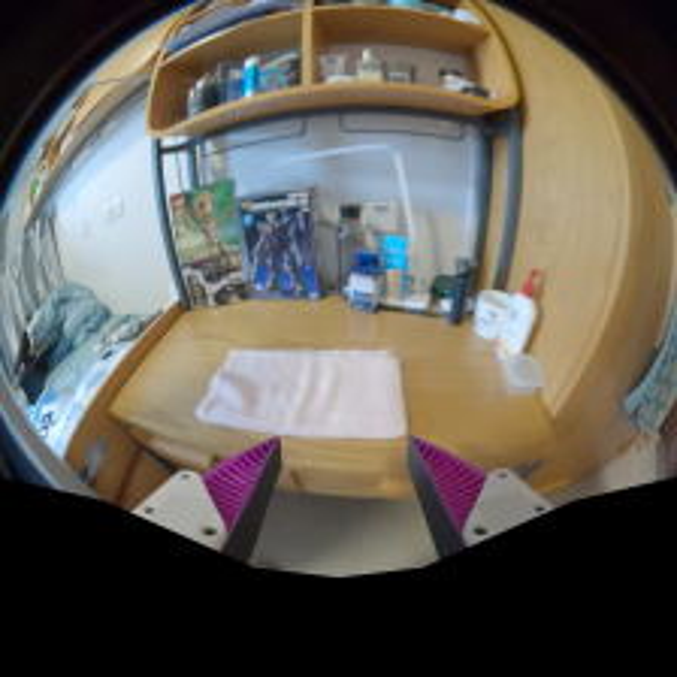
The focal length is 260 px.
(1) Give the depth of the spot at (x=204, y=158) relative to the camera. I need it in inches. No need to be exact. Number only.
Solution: 25
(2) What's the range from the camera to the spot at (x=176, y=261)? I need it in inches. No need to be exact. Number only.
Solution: 26
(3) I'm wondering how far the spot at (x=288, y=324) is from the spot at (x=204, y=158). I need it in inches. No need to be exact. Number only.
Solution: 26
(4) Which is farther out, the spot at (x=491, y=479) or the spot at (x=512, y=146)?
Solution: spot at (x=512, y=146)
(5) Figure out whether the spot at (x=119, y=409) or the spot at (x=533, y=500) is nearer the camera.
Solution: spot at (x=533, y=500)
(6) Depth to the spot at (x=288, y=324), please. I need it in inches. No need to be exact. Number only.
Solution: 25
